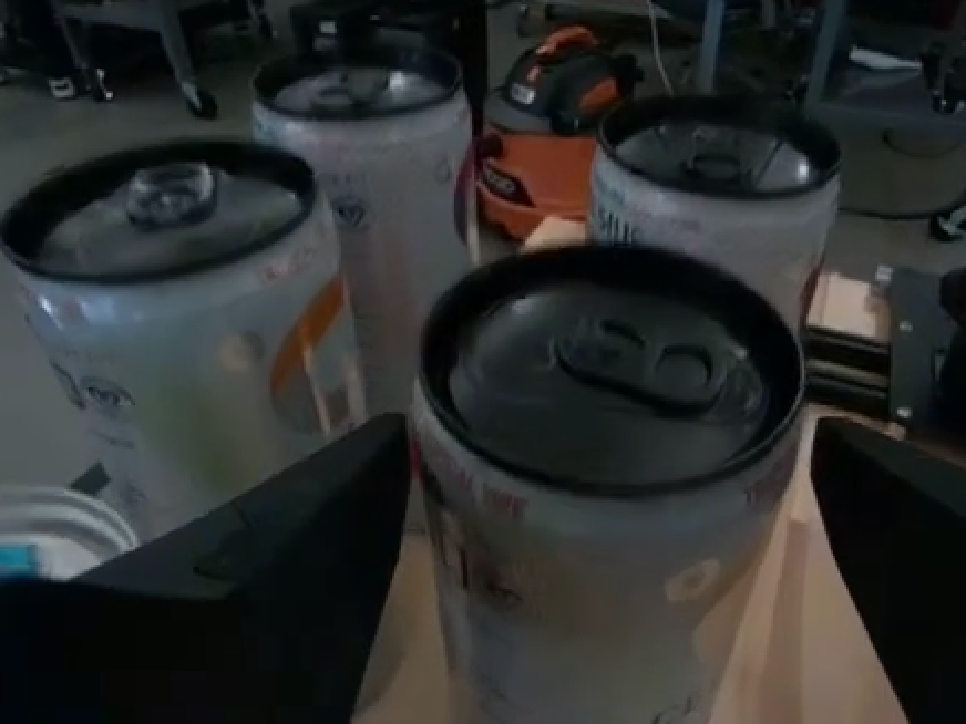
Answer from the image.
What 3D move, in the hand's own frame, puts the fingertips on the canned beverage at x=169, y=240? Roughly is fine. Move the gripper 8cm to the left, 3cm up and 2cm forward.
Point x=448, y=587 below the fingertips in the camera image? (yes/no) Yes.
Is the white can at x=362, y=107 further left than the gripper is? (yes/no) yes
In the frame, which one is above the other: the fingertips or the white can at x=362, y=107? The white can at x=362, y=107 appears above the fingertips in the frame.
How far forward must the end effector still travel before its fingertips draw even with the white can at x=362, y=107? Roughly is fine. About 9cm.
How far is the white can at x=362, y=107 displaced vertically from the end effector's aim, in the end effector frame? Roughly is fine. It's 5cm up.
